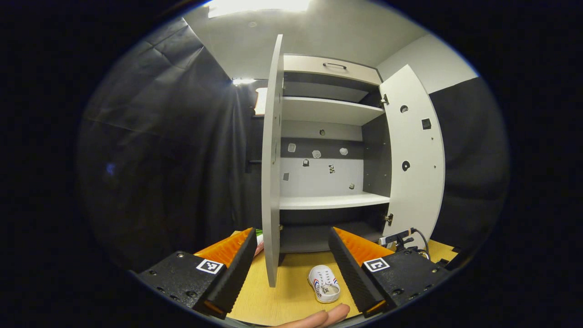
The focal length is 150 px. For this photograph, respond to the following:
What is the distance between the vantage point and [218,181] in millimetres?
855

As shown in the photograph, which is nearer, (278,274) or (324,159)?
(278,274)

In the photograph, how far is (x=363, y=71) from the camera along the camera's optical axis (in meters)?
0.511

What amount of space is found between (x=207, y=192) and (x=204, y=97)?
0.633 meters

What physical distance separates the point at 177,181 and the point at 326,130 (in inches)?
30.62

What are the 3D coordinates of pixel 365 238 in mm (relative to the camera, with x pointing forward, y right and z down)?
(469, 308, 346)

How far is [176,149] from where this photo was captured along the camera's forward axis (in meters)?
0.478

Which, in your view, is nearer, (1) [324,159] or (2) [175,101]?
(2) [175,101]

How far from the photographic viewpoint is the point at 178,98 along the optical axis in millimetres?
416

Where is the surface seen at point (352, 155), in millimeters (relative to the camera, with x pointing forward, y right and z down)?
(727, 326, -56)

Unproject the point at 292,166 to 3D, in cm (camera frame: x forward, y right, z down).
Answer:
(71.8, 0.8, 0.9)

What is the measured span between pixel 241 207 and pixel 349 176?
753 millimetres

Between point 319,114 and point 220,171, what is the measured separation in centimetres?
72.2

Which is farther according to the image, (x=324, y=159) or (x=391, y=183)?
(x=324, y=159)

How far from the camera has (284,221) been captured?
2.311ft

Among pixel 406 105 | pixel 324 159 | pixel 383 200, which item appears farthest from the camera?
pixel 324 159

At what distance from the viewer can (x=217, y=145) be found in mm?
879

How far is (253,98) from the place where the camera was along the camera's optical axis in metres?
0.984

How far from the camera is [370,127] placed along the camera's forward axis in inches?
25.23

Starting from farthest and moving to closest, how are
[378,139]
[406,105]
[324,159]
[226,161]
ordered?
1. [226,161]
2. [324,159]
3. [378,139]
4. [406,105]

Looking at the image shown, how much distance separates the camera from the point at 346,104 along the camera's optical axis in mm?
523

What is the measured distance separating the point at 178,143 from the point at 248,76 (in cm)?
92.9

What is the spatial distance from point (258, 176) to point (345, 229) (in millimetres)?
647
